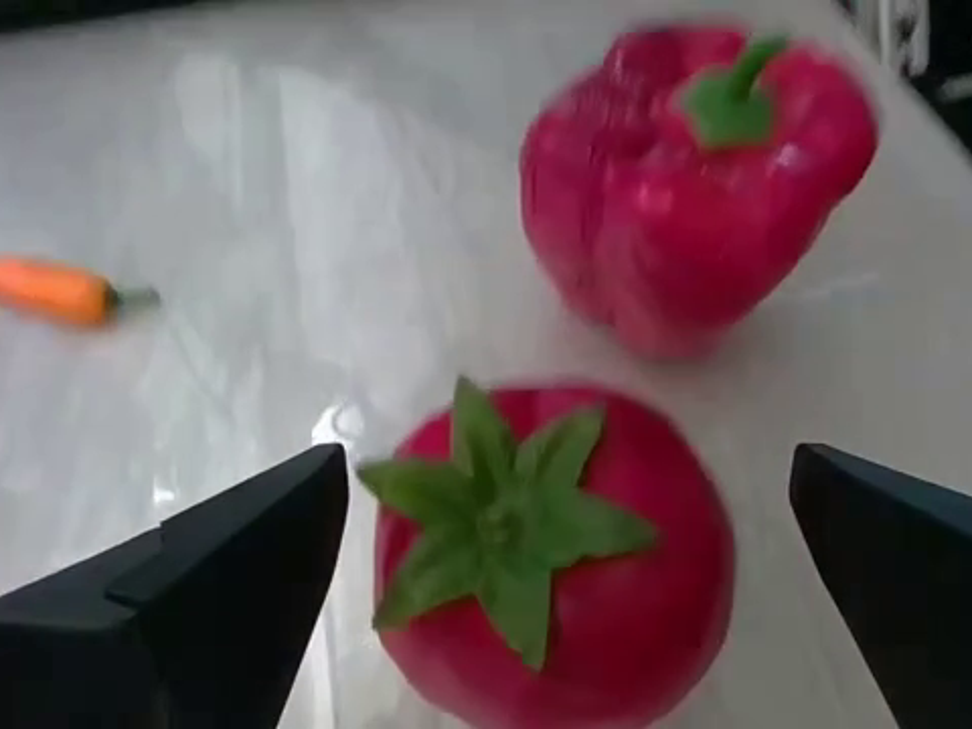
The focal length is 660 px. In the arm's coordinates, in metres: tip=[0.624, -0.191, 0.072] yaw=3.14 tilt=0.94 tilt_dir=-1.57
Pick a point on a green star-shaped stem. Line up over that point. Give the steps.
Green star-shaped stem: pixel (557, 547)
Going straight down, the gripper lands at: (572, 485)
Gap right in the image ≈ -0.003 m
Gap up in the image ≈ -0.013 m
Image right, in the arm's axes = (cos(yaw), sin(yaw)) = (cos(3.14), sin(3.14)) = (-1.000, 0.002)
Image up, in the arm's axes = (-sin(yaw), cos(yaw)) = (-0.002, -1.000)
Move = gap right × image right + gap up × image up = -0.003 × (-1.000, 0.002) + (-0.013) × (-0.002, -1.000) = (0.003, 0.013) m
New position = tip + move = (0.624, -0.191) + (0.003, 0.013) = (0.627, -0.178) m
Length of the move = √(0.003² + 0.013²) = 0.013 m
Lined up to begin with (within 0.02 m)? 0.013 < 0.02, so yes
